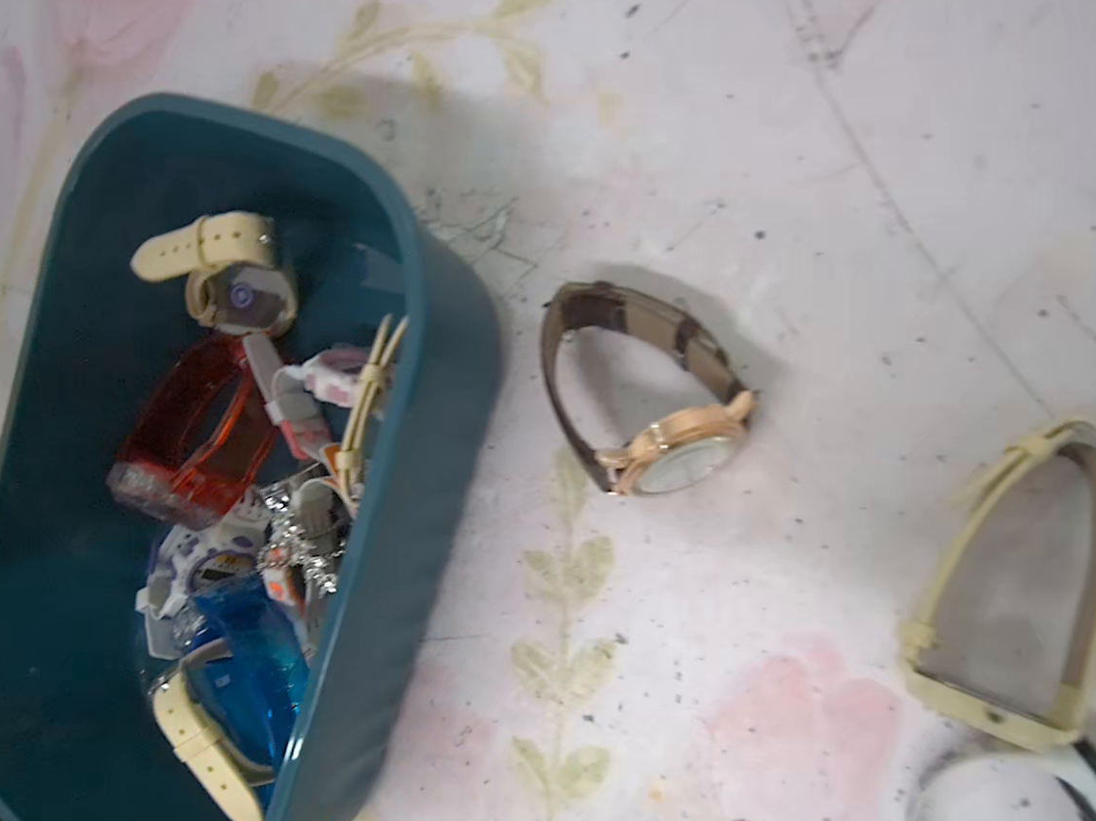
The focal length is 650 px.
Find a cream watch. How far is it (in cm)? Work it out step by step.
Position in the image: (1035, 728)
Endpoints: (980, 728), (1052, 424)
Apparent size = √((1052 − 980)² + (728 − 424)²) = 312 px
Real size ≈ 7.4 cm
Distance = focal length × real size ÷ apparent size = 650 × 7.4 ÷ 312 = 15.4 cm
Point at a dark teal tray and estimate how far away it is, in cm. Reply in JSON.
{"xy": [84, 781], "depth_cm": 25.3}
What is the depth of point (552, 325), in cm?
20.7
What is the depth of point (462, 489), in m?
0.230
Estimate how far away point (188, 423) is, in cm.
27.6
